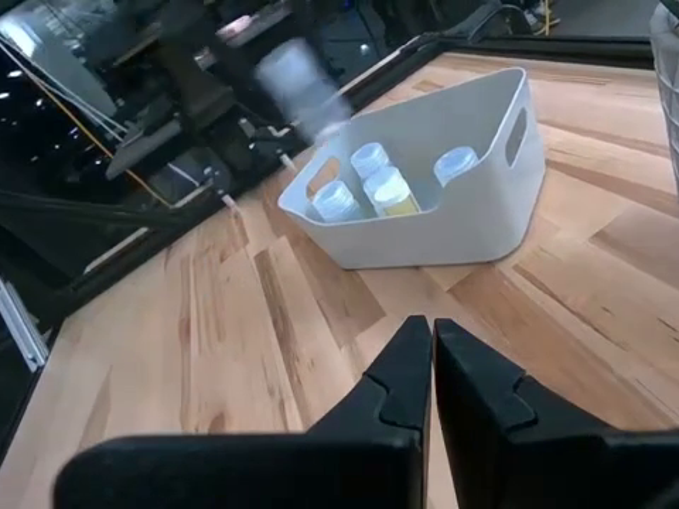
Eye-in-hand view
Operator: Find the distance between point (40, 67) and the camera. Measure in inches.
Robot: 122.4 inches
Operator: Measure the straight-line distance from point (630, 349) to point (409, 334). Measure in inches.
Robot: 7.1 inches
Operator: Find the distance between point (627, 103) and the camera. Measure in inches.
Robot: 14.3 inches
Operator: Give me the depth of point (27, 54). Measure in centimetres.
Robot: 306.2 centimetres
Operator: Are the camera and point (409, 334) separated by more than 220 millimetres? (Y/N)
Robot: N
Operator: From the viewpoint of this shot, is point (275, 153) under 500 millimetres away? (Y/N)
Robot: N
